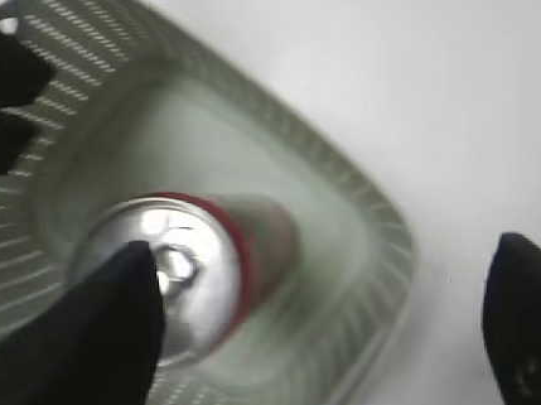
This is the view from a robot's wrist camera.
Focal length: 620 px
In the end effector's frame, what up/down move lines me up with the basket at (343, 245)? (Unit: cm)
13.3 down
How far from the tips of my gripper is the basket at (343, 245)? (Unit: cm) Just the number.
26.2
